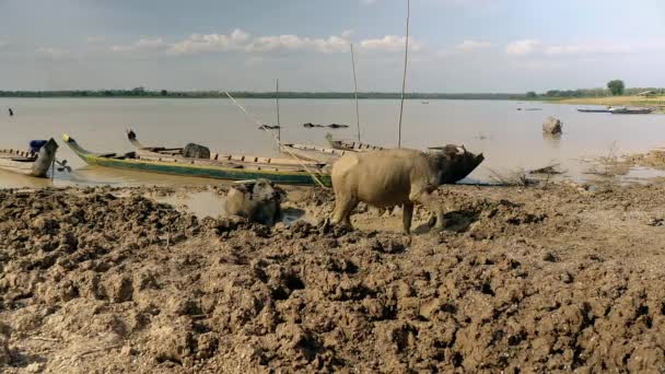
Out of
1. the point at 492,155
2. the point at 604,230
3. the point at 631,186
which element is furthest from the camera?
the point at 492,155

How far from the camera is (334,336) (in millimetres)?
4305

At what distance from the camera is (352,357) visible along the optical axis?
162 inches

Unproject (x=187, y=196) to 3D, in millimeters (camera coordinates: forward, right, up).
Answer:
(12164, -3345, -215)

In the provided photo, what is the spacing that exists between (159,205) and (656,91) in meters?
83.8

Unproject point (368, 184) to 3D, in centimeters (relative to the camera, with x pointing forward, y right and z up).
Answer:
(784, 53, 4)

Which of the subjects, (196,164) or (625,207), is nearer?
(625,207)

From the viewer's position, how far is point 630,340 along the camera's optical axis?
416 centimetres

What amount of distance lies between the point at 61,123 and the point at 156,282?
1513 inches

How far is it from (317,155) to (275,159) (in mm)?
1606

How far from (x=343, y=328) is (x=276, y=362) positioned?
720 millimetres

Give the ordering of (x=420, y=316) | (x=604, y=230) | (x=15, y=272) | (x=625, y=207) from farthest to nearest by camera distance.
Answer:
1. (x=625, y=207)
2. (x=604, y=230)
3. (x=15, y=272)
4. (x=420, y=316)

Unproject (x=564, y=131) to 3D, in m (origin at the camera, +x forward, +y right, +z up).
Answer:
(35.62, 15.71, 3.73)

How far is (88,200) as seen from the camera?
9.65m

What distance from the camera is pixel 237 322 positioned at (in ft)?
14.9

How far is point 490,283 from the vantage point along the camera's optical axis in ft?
17.4

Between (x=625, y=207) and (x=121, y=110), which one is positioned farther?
(x=121, y=110)

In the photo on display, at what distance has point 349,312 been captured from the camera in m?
4.58

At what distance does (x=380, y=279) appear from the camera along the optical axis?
531 centimetres

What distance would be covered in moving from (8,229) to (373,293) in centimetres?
552

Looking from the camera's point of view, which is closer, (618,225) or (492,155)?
(618,225)

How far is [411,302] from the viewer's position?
15.9ft

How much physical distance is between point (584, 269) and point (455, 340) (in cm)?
227
